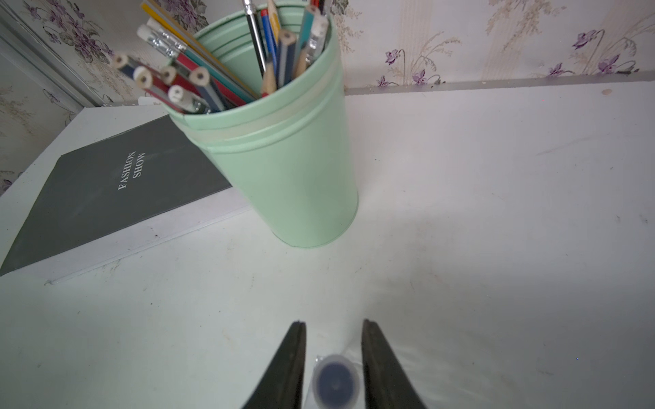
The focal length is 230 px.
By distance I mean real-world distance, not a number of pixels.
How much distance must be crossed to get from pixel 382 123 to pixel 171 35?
0.235 meters

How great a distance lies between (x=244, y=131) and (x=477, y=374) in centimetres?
21.5

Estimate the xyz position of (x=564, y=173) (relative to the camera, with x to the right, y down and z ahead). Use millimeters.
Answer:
(234, -27, 228)

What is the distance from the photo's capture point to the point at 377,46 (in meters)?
0.331

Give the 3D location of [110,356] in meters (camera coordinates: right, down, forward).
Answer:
(-0.206, 0.134, 0.215)

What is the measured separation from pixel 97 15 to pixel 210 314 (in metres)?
0.479

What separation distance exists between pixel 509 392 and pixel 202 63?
0.290 metres

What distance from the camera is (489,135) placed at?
26.6cm

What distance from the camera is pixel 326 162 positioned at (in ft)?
0.497

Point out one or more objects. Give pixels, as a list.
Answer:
- lilac lipstick [336,382]

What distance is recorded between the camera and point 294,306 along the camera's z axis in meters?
0.208

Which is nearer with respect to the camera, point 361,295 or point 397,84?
point 361,295

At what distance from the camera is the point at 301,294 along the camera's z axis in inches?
8.38

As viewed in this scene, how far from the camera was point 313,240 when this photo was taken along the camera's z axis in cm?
22.0

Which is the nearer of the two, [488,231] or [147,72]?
[147,72]

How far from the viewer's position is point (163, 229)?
0.254 meters

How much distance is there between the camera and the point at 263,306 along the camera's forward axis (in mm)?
213
